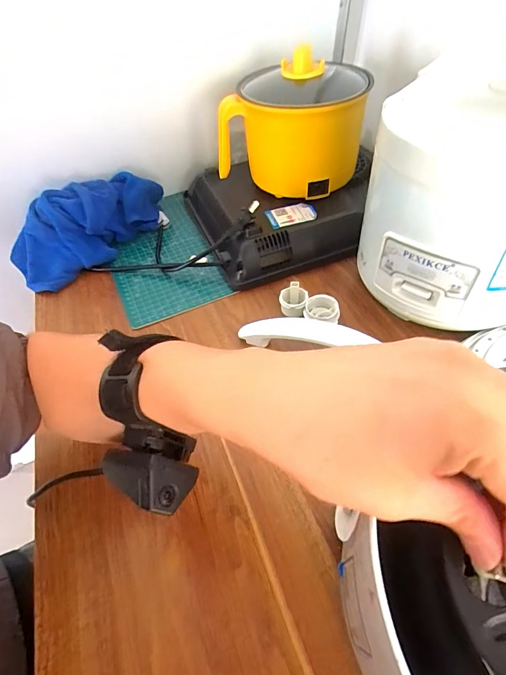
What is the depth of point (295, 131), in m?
0.444
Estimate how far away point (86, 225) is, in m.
0.517
